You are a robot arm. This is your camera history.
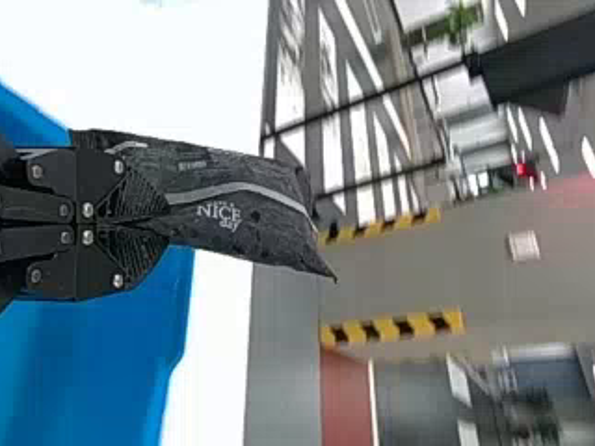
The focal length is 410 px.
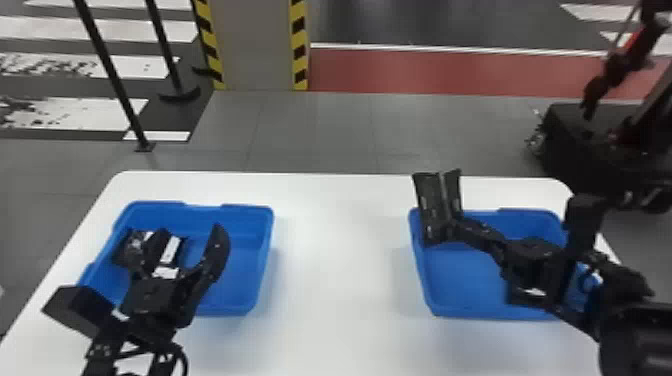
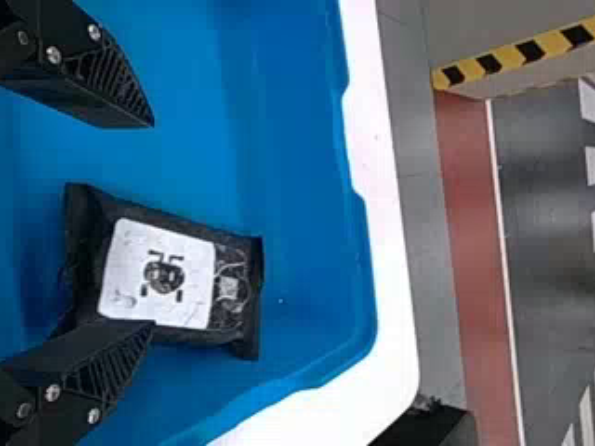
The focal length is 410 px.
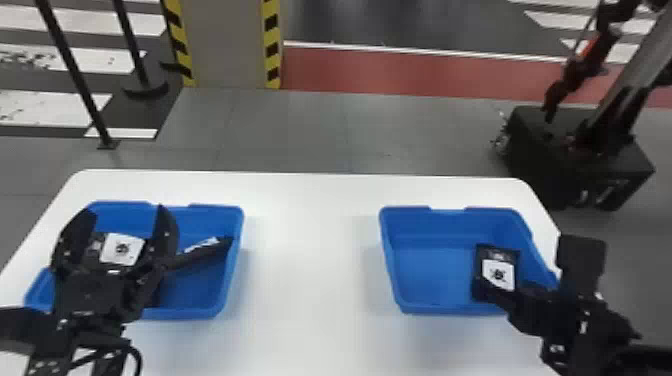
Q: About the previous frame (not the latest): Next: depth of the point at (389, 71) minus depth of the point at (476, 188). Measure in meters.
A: -0.77 m
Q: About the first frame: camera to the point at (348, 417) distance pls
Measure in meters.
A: 2.53 m
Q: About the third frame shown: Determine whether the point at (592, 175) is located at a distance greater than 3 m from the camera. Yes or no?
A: Yes
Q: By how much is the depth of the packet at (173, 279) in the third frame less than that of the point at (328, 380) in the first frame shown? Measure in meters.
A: 2.19 m
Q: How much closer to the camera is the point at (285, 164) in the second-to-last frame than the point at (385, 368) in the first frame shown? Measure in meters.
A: 3.04 m
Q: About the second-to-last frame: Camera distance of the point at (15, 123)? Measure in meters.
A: 0.22 m
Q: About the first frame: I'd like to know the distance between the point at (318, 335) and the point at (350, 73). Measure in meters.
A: 3.25 m
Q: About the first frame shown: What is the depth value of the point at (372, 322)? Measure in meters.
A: 2.26 m
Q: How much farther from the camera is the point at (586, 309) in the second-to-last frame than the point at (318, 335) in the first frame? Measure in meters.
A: 2.56 m
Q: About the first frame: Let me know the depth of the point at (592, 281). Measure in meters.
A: 1.84 m
